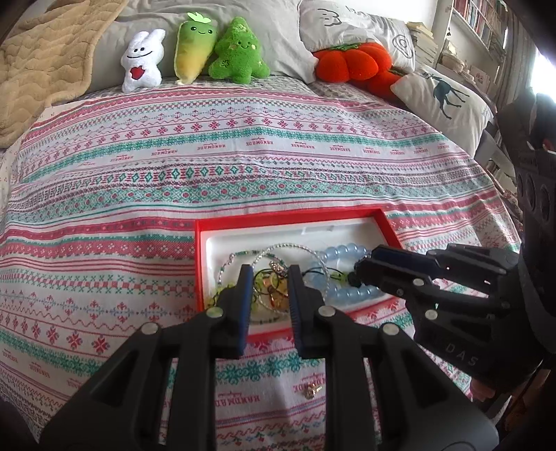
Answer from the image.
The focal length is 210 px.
estimated depth of pixel (327,133) ... 0.344 m
range pixel (131,176) to pixel (327,133) ... 0.314 m
greater camera distance (pixel (131,176), pixel (424,78)) ... Pixel (424,78)
pixel (92,186) vs pixel (352,43) nearer camera ... Pixel (92,186)
nearest pick (pixel (96,173), pixel (439,205)) ... Pixel (96,173)
pixel (424,78) ↔ pixel (92,186) distance ... 0.993 m
